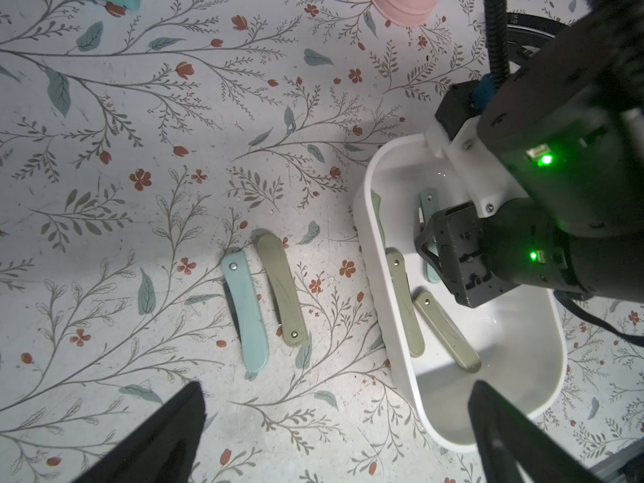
<question>I need to center on the white storage box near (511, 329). Shift left or right?</question>
<answer>Right, I think.</answer>
<question>What's the forward offset of the white storage box from the fingertips along the tool axis? (Unit: cm)</question>
<answer>16.1 cm forward.</answer>
